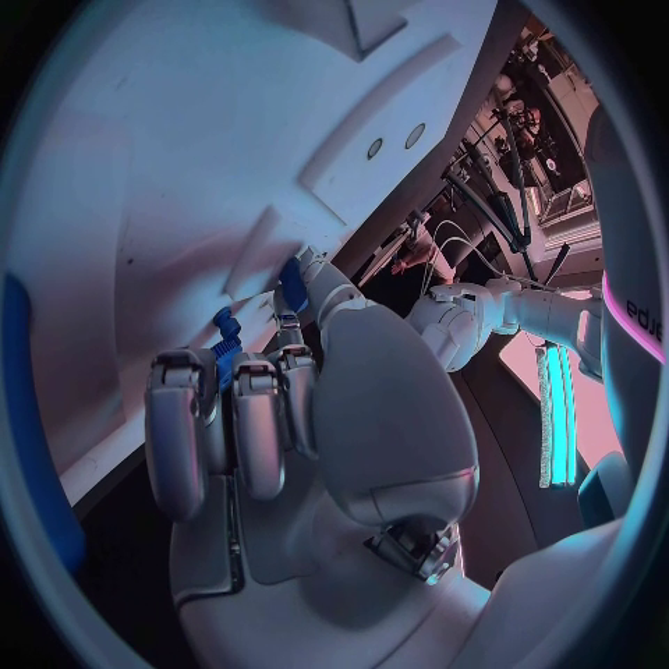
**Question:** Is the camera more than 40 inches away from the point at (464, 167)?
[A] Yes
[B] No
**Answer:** [B]

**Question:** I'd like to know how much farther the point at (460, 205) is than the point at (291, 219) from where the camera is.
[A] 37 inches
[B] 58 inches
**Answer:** [A]

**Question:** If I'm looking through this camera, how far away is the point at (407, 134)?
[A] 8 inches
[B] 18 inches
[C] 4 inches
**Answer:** [C]

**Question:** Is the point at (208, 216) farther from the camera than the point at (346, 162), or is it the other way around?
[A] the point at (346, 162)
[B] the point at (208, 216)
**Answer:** [A]

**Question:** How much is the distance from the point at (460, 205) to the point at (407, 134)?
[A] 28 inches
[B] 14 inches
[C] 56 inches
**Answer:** [C]

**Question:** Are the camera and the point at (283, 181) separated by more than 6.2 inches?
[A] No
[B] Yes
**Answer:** [A]

